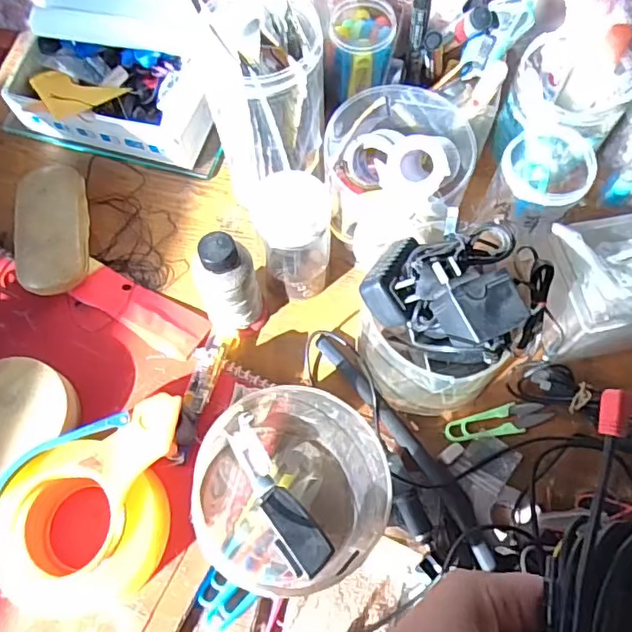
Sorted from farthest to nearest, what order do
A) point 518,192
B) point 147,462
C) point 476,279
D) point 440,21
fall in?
point 440,21 > point 518,192 > point 147,462 > point 476,279

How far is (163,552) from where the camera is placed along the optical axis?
1.488 ft

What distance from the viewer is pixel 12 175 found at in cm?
63.3

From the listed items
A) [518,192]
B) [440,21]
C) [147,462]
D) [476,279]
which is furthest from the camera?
[440,21]

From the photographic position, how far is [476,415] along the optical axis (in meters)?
0.509

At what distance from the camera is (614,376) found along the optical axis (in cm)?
51.8

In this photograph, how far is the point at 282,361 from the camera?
532 millimetres

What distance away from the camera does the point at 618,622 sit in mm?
241

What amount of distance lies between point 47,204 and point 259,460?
1.079 feet

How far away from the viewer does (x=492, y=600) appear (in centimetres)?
24.8

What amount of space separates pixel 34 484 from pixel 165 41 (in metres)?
0.440

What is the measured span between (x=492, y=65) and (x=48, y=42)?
18.27 inches

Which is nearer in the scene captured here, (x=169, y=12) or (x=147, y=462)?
(x=147, y=462)

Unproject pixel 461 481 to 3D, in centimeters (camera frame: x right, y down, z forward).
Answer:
(11.8, 13.4, 47.7)

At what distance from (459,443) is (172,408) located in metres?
0.236

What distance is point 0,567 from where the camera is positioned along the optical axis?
1.354 ft

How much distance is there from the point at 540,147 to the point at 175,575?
482mm

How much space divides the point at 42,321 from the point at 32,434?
0.400 feet

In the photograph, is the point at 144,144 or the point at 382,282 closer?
the point at 382,282

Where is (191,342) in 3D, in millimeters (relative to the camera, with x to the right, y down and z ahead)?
(-114, 24, 529)

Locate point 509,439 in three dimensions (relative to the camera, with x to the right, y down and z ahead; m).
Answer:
(0.165, 0.105, 0.499)

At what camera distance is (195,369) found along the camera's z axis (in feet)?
1.675

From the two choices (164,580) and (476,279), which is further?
(164,580)
